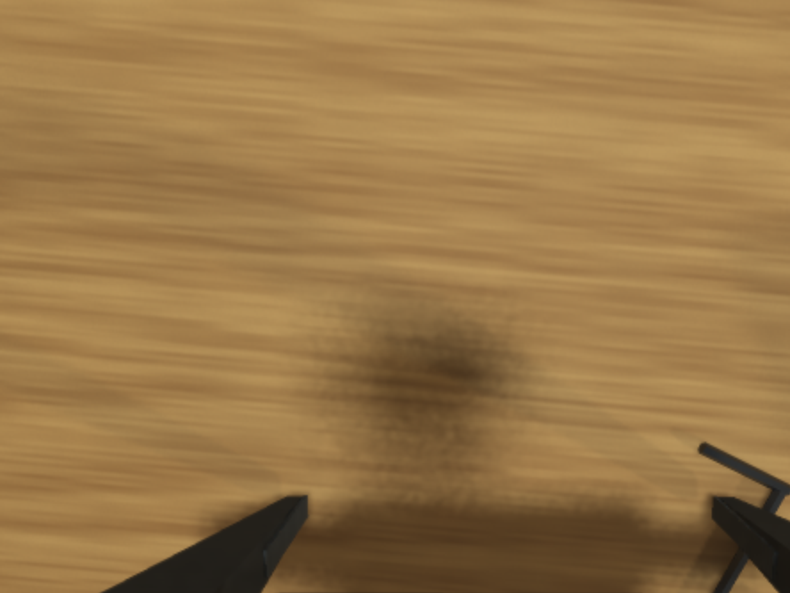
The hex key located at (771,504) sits 7 cm from the gripper's fingertips.
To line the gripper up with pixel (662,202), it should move 4 cm right and 8 cm up.
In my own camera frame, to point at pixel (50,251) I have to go up.
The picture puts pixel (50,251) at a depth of 13 cm.
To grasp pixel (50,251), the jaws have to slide left.
